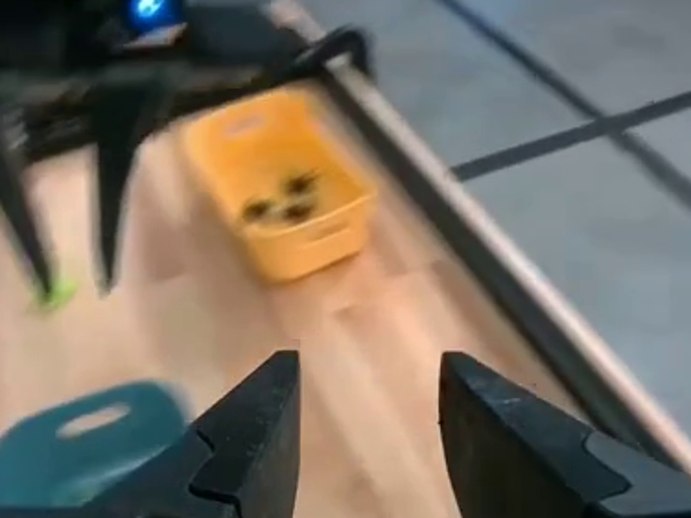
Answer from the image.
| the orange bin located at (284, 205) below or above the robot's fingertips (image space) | above |
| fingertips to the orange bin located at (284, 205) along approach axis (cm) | 37.2 |
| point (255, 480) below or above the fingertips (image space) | below |
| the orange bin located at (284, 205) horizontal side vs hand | left |
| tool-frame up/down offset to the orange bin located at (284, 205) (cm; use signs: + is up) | -5.5 |
